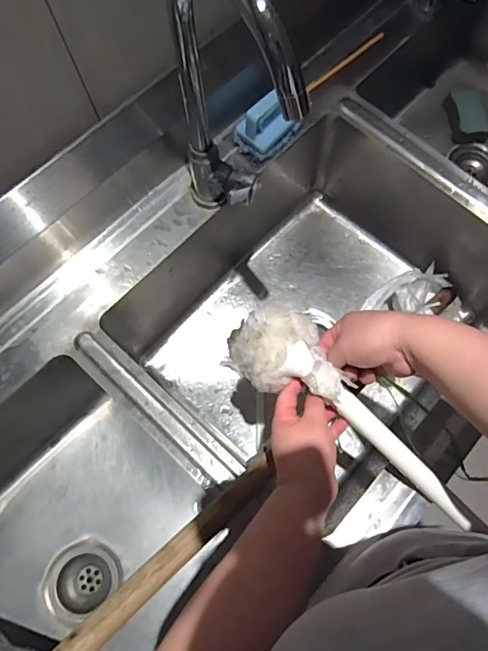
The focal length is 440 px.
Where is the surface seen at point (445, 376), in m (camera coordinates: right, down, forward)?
(0.167, 0.042, 0.354)

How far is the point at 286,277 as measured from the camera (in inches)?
34.20

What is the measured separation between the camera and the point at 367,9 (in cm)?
84.8

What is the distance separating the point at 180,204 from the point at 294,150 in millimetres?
285

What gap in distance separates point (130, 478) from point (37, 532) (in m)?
0.165

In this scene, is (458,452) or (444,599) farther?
(458,452)

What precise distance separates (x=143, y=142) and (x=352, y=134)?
1.093 ft

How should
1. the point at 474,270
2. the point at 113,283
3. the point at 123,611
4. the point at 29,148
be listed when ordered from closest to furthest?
the point at 123,611, the point at 29,148, the point at 113,283, the point at 474,270

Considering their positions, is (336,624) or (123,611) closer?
(336,624)

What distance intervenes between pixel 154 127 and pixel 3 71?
212 millimetres

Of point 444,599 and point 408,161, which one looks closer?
point 444,599

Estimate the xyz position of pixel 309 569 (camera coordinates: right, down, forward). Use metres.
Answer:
(0.056, 0.206, 0.364)

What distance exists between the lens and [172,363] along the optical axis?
822 millimetres

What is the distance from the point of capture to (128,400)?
22.56 inches

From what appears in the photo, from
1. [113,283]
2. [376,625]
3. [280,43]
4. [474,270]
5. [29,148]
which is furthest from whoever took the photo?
[474,270]

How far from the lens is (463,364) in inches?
13.18

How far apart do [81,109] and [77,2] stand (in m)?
0.106

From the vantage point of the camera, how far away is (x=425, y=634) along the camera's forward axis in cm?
20.6

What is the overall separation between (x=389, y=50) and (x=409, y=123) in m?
0.201

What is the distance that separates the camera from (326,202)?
0.896 meters

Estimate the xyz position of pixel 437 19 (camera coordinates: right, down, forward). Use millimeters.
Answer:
(417, -653, 939)

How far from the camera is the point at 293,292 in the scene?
86.1 cm

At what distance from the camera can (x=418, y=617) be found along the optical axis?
216 mm
